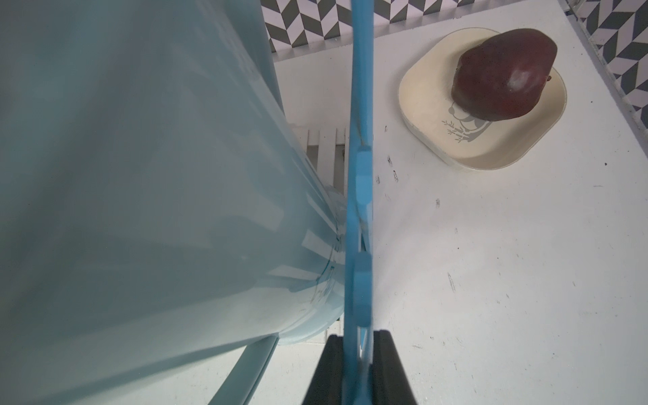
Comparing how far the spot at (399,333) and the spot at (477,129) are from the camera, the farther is the spot at (477,129).
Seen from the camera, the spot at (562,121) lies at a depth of 25.8 cm.
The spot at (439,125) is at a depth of 26.8 cm.
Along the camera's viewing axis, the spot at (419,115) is 27.2 cm out.
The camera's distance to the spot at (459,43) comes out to 27.9 cm.
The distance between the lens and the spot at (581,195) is 23.3 cm.
